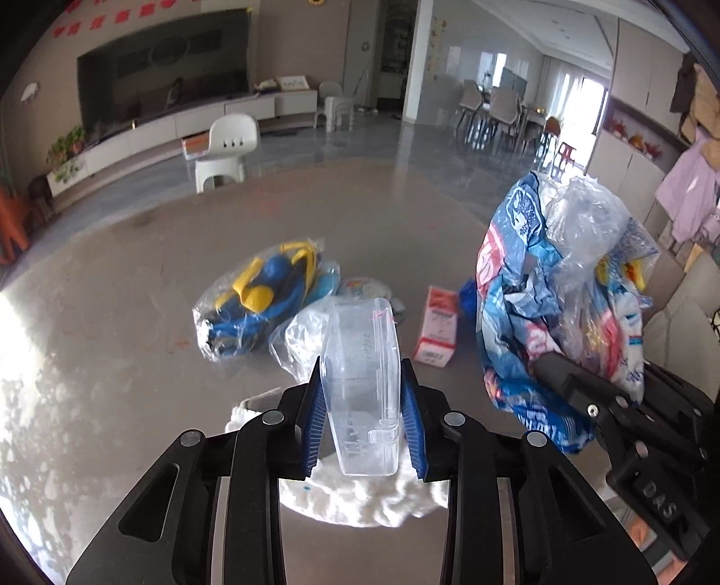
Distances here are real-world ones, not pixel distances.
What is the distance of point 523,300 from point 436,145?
113.05 inches

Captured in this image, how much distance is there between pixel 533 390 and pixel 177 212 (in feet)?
1.64

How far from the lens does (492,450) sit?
2.08 inches

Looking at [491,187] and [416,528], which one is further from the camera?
[491,187]

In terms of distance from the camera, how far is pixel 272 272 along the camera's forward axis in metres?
0.20

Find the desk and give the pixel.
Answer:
(113, 315)

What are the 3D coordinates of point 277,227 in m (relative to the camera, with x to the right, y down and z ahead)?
(-0.112, -0.096, 0.348)

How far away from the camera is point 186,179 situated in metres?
1.49

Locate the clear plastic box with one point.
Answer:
[363, 382]

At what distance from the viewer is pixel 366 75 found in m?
3.27

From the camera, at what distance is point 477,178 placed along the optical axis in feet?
5.98

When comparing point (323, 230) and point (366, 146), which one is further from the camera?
point (366, 146)

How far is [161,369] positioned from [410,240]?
0.32 m

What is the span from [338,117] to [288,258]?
2.82 m

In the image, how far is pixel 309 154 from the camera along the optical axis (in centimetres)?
182.9

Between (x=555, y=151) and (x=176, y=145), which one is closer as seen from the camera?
(x=176, y=145)

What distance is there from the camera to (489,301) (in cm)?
11.8

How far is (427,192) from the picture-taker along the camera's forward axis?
1.554 feet

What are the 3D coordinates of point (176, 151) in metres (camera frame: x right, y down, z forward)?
(-1.641, -1.319, 1.773)
